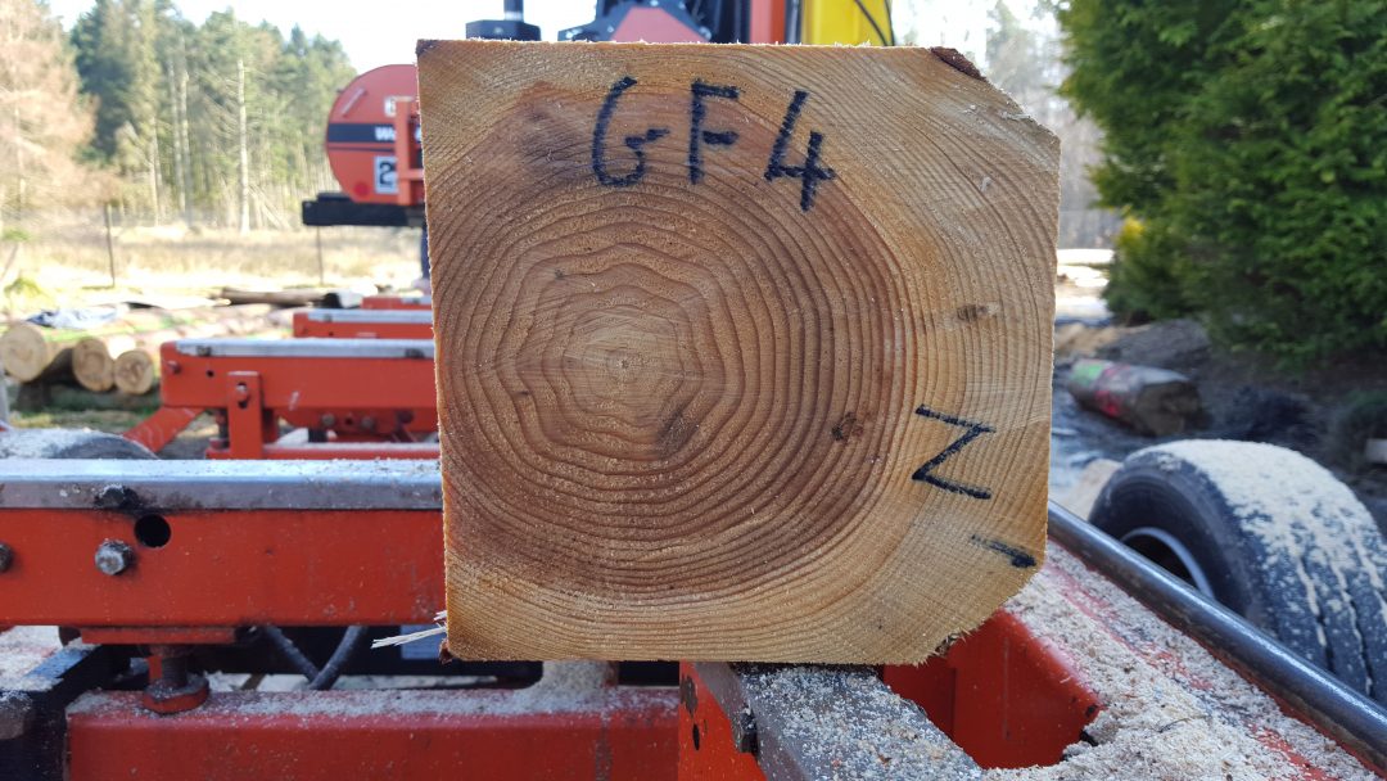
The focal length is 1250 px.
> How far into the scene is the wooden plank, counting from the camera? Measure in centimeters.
60.0 cm
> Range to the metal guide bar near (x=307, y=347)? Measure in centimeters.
142.2 cm
